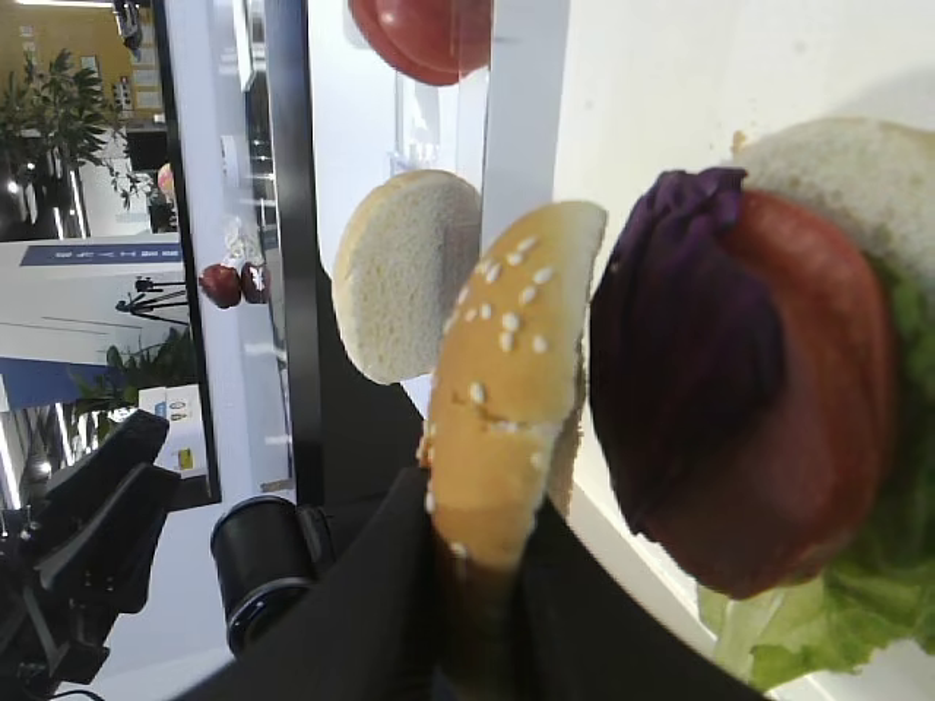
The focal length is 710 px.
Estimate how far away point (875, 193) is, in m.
0.12
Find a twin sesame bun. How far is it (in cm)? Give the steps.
Location: (411, 241)
Edge pixels: (360, 371), (439, 172)
Apparent size = sqrt((439 - 360)^2 + (371 - 172)^2) = 214 px
Physical size ≈ 8.2 cm
Depth = focal length * physical size / apparent size = 710 * 8.2 / 214 = 27.2 cm
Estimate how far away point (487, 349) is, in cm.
9.2
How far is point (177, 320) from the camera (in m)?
4.92
